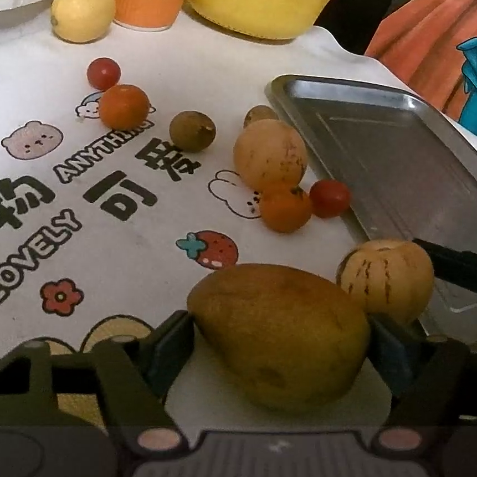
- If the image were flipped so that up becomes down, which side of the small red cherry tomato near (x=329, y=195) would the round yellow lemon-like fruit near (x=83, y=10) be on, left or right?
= left
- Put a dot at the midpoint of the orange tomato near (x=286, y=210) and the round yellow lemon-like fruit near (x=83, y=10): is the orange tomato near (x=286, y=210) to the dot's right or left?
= right
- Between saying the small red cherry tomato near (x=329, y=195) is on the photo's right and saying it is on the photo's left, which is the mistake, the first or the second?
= the second
